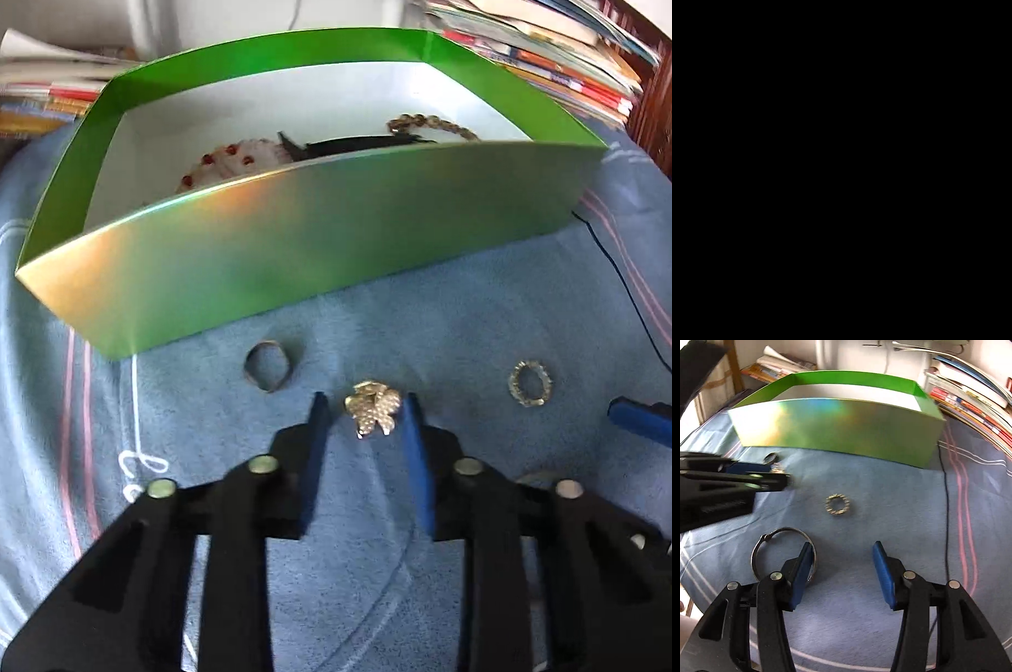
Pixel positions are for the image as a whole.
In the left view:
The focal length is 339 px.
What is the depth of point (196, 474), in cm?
11.3
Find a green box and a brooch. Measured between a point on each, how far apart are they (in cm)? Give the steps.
Green box: at (308, 254), depth ≈ 12.7 cm
Brooch: at (371, 415), depth ≈ 12.8 cm
Difference across the image ≈ 6.7 cm
Depth difference = 12.8 − 12.7 = 0.1 cm
Distance = √(difference across the image² + depth difference²) = √(6.7² + 0.1²) = 6.7 cm
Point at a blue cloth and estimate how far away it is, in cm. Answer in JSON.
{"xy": [473, 319], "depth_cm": 15.9}
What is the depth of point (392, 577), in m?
0.099
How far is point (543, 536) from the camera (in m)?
0.060
